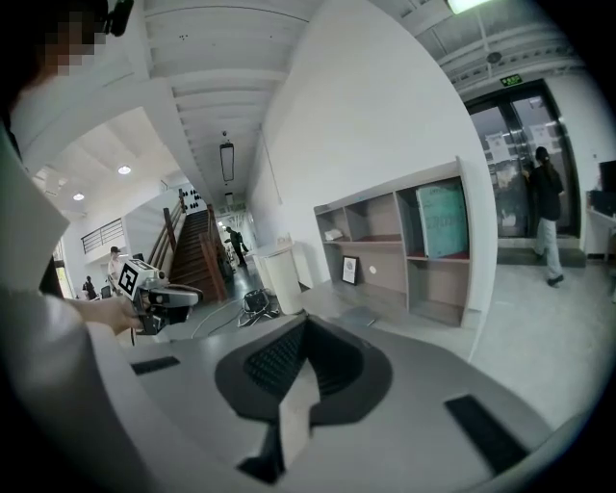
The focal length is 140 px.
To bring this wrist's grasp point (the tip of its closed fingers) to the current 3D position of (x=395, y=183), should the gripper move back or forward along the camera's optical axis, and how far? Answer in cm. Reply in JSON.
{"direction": "forward", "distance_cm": 48.5}

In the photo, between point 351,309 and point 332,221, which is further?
point 332,221

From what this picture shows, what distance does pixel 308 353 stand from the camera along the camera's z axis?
8.6 centimetres

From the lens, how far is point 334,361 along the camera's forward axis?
0.07m

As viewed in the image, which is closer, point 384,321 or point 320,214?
point 384,321

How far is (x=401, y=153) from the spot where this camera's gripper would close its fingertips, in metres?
0.75

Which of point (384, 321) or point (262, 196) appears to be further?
point (262, 196)

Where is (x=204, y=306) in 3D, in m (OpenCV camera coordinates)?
(-1.882, 1.113, 2.166)

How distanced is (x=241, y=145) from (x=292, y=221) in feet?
5.64

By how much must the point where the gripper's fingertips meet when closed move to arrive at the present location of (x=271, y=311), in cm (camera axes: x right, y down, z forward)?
(-44.5, 75.1, 152.7)

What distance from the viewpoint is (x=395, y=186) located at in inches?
23.05

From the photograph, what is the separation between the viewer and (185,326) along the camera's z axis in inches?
61.55

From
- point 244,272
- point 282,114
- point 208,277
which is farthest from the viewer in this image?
point 244,272

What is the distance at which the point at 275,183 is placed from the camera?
189.3 cm

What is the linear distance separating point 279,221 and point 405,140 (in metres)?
1.93

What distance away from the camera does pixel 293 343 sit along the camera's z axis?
77 mm

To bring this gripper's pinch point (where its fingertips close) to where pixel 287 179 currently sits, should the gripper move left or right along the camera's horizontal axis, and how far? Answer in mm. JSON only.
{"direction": "left", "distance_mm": 245}

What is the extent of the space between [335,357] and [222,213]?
17.465 ft

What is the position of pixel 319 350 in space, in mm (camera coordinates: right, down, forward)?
(6, 65, 77)

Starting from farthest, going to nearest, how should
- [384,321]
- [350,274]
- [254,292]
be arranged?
1. [254,292]
2. [350,274]
3. [384,321]

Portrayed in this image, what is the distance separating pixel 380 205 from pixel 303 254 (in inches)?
47.64

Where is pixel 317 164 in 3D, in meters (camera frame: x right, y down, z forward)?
(0.059, -0.627, 1.049)

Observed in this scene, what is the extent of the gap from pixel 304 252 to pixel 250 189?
266.7 centimetres

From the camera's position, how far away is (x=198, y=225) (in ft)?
13.84

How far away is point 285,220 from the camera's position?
77.35 inches

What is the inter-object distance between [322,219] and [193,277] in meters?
3.20

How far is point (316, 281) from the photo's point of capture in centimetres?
171.1
